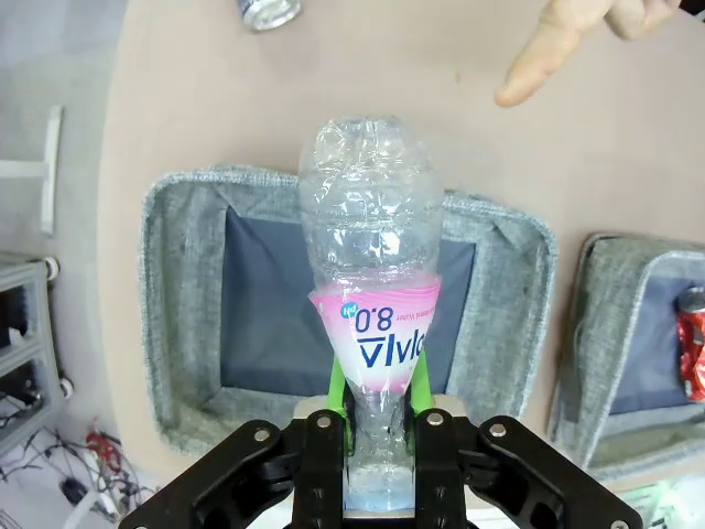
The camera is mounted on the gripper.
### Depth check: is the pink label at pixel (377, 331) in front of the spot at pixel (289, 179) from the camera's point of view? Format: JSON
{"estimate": true}

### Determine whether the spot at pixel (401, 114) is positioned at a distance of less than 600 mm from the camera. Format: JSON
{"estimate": true}

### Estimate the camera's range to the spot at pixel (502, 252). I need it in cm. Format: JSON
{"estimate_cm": 31.1}

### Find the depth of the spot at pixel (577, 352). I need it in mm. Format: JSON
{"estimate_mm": 303}

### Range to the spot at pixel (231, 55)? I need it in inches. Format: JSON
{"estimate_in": 11.7}

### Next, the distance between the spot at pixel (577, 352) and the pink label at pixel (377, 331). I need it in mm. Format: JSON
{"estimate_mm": 268}

